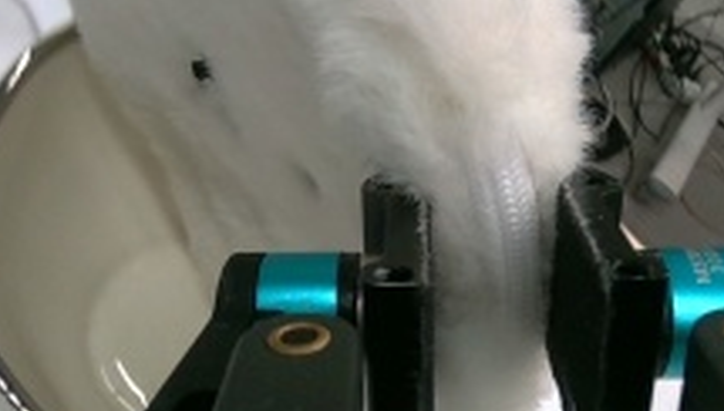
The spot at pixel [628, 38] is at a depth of 1623 mm.
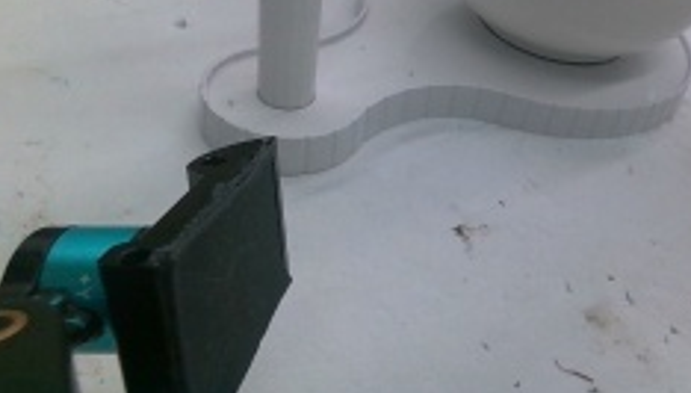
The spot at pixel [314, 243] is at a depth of 204 mm.
